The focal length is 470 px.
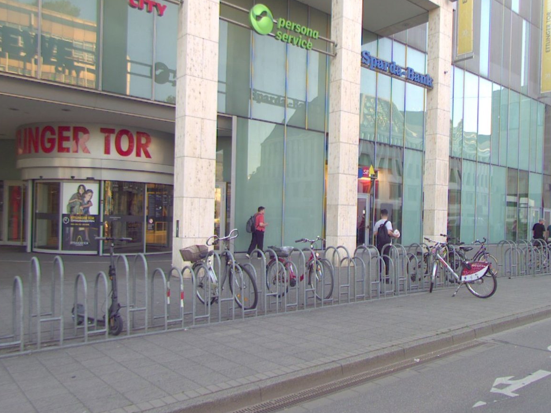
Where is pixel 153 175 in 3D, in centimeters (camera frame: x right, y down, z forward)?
(-417, -102, 1635)

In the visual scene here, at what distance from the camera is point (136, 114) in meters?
14.1

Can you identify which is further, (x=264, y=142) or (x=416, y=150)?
(x=416, y=150)

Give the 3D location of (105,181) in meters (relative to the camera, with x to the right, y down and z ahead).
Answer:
(-5.58, -0.80, 15.74)

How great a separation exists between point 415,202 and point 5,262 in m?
16.5

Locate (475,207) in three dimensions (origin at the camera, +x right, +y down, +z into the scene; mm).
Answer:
(10774, 40, 24986)

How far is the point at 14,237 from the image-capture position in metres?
20.7

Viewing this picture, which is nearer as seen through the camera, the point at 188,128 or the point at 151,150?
the point at 188,128

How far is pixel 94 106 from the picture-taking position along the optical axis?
13418 millimetres

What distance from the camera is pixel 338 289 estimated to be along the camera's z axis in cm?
972

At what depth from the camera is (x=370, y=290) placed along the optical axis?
935 centimetres

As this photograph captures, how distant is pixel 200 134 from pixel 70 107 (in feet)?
15.3

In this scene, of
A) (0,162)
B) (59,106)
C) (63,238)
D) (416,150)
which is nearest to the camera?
(59,106)

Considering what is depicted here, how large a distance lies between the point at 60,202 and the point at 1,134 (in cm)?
520

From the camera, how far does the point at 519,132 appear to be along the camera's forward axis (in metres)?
28.0

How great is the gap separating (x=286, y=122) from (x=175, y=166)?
6720 mm

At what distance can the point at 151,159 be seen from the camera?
16.1 m

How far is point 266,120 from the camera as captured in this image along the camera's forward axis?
16.5m

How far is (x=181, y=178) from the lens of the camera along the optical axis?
11.0 meters

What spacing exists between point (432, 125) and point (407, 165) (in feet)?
13.5

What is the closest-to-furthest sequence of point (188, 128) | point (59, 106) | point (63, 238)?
1. point (188, 128)
2. point (59, 106)
3. point (63, 238)

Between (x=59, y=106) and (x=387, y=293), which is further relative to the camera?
(x=59, y=106)

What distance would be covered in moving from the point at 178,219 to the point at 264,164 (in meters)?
5.92
